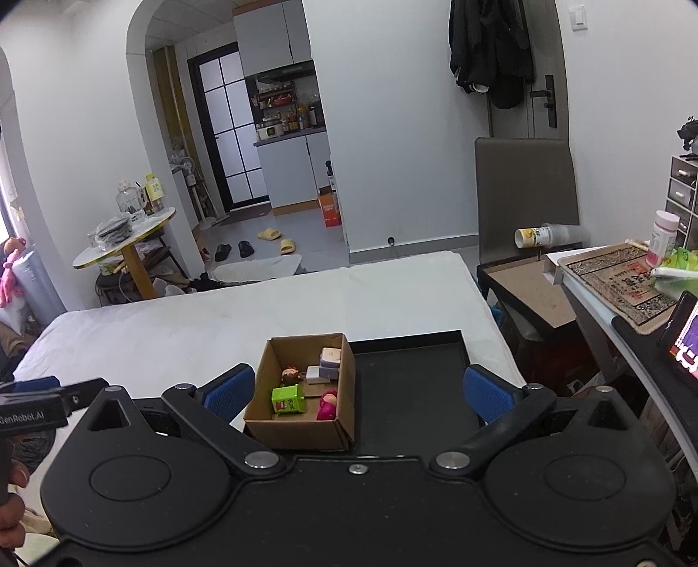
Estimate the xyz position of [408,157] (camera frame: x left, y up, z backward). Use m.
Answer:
(-0.285, 0.743, -1.706)

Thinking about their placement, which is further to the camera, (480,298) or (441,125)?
(441,125)

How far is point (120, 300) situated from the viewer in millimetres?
1548

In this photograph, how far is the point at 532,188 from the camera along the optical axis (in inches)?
36.56

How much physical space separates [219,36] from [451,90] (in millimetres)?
2613

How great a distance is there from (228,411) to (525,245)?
40.05 inches

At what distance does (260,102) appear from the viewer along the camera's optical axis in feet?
9.213

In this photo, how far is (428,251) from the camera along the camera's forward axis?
198.5 cm

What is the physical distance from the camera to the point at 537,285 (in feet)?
2.626

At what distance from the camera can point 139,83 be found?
4.614ft

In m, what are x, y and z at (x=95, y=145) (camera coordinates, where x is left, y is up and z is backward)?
(1.734, 0.952, -1.457)

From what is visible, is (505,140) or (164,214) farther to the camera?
(164,214)

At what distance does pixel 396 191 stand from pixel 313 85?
6.101ft

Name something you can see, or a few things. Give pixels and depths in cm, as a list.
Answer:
- cardboard box (301,430): 44.7 cm
- green cube (288,400): 54.3 cm
- white bed (218,305): 95.7 cm
- pale purple-and-white toy (328,364): 57.8 cm
- cluttered desk (620,284): 36.4 cm
- dark side table (537,297): 76.0 cm

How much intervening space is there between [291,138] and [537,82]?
2.240 m

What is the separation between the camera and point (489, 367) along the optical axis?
1.906 feet

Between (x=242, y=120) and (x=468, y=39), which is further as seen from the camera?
(x=242, y=120)

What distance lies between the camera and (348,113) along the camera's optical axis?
157.8 cm
